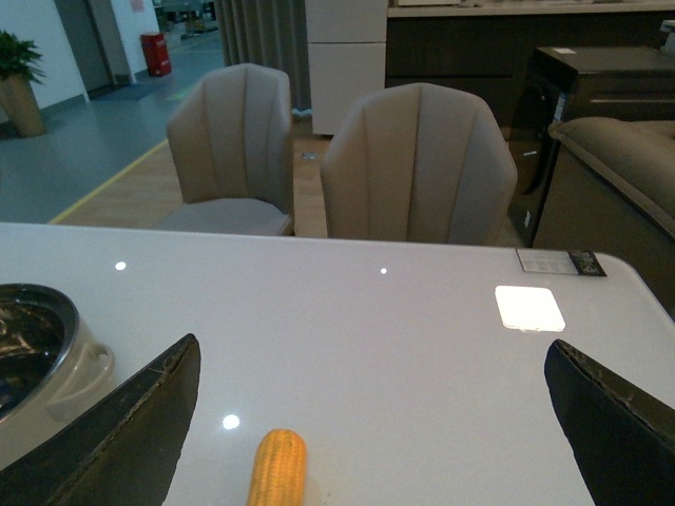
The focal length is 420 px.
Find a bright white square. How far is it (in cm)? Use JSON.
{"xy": [528, 308], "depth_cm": 65.3}
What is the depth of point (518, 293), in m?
0.683
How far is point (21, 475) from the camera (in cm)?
6.0
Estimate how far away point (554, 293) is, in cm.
68.3
